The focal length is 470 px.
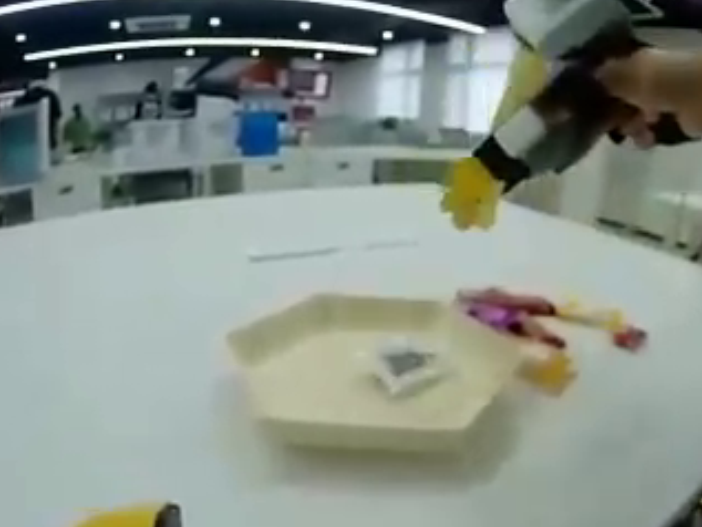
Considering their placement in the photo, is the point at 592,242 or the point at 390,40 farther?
the point at 390,40

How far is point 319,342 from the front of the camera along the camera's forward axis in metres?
0.40

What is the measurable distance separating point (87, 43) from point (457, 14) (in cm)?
485.3

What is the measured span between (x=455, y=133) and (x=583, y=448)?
438.3 centimetres

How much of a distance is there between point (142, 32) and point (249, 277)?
6311mm

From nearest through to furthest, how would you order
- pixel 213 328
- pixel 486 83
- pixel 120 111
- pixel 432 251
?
pixel 213 328 < pixel 432 251 < pixel 486 83 < pixel 120 111

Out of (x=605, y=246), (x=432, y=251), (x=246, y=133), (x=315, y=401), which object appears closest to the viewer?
(x=315, y=401)

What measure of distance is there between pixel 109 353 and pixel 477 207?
0.34 m

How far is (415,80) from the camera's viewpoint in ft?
17.70

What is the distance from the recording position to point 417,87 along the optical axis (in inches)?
212.78

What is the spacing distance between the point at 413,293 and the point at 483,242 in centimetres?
30.0

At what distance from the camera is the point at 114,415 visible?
0.30 metres

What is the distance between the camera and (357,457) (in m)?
0.27

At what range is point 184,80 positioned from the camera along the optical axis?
576.9 cm

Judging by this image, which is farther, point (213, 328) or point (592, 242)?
point (592, 242)

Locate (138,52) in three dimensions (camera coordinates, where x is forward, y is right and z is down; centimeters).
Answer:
(555.2, -303.8, -292.9)

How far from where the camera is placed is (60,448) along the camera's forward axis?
0.842ft

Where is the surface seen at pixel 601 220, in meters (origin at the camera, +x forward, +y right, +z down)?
(4.291, 2.527, -0.489)

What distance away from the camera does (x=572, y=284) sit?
584 mm

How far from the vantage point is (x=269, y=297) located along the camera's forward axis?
1.714 ft

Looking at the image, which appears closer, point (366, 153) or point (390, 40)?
point (366, 153)

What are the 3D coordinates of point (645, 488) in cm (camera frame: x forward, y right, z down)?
(21.9, 17.5, 13.6)

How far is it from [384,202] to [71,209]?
1797 millimetres
